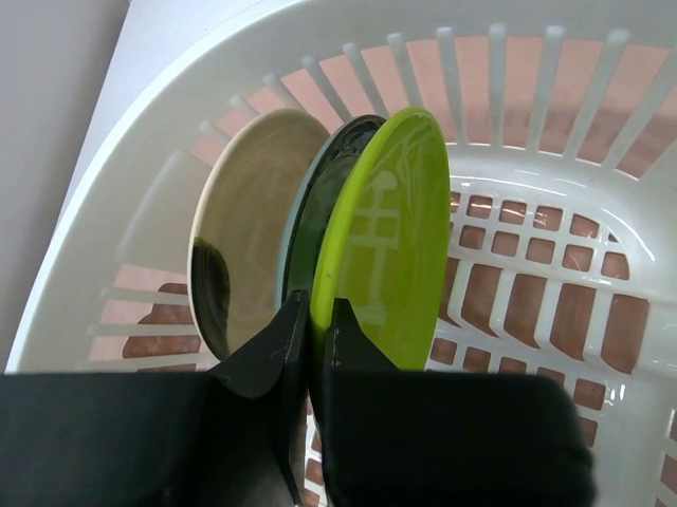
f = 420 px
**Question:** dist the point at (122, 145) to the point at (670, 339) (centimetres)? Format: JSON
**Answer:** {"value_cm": 28.7}

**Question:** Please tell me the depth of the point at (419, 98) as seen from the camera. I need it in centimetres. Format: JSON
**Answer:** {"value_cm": 22.8}

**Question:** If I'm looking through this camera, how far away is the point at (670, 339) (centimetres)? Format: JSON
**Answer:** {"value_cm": 20.3}

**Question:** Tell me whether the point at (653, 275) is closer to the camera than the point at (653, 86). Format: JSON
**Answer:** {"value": false}

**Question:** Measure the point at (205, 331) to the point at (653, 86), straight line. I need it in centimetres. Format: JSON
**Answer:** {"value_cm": 21.9}

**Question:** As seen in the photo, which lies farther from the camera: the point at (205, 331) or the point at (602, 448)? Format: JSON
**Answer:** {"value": "point at (602, 448)"}

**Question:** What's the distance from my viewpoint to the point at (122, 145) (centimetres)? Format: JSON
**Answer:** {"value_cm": 20.4}

